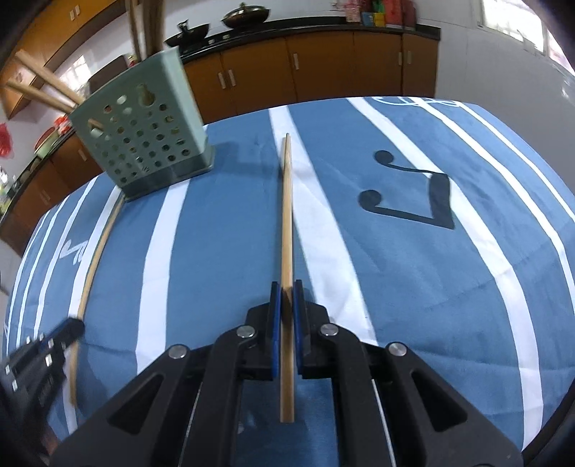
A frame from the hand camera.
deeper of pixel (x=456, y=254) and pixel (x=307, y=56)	pixel (x=307, y=56)
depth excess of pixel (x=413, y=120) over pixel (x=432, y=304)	5.5 in
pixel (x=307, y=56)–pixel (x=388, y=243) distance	51.7 in
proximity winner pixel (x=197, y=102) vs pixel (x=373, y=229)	pixel (x=373, y=229)
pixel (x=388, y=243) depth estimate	5.4 in
